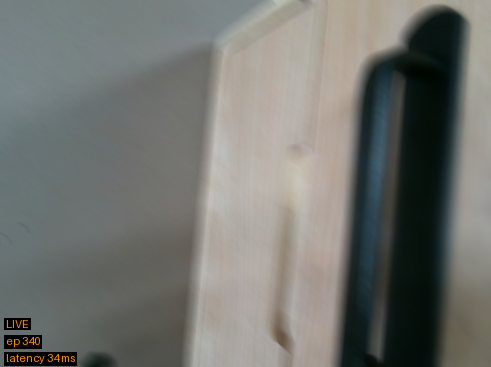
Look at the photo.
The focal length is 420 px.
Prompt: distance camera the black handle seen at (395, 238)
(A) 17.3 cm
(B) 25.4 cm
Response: (A)

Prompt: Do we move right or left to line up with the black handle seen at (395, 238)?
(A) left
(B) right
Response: (B)

